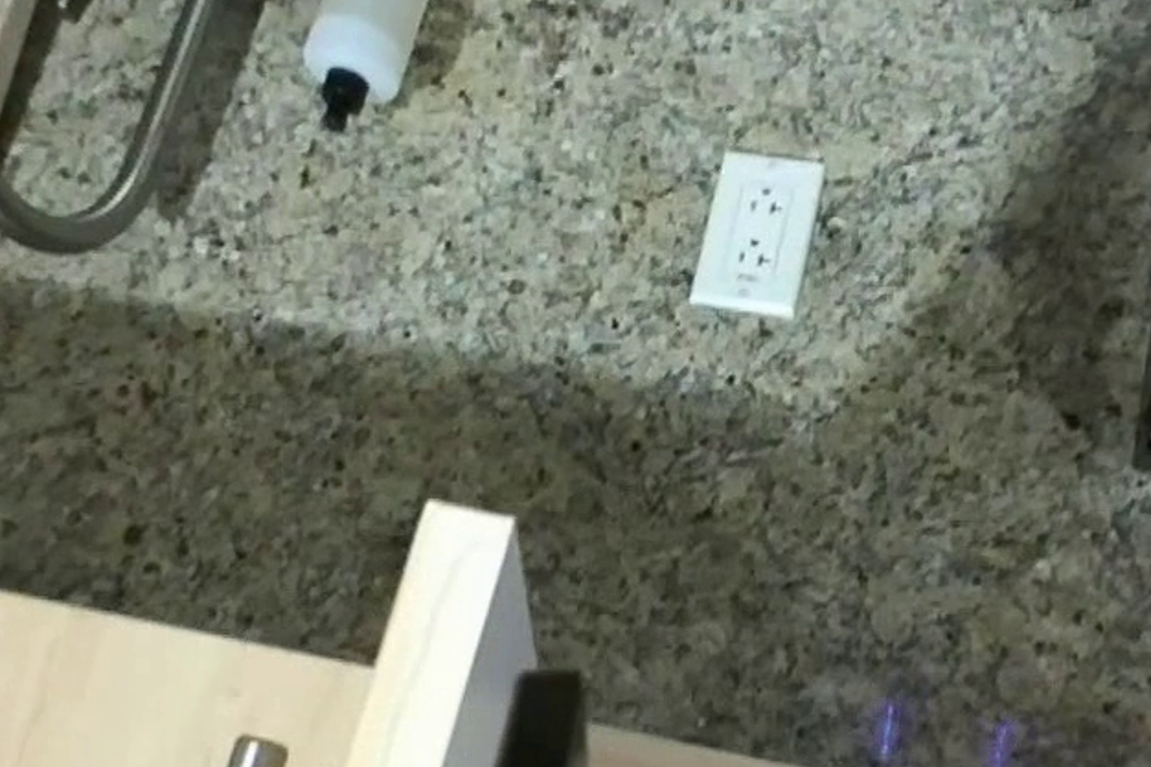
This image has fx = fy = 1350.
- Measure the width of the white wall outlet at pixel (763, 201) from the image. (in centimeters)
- roughly 6.8 cm
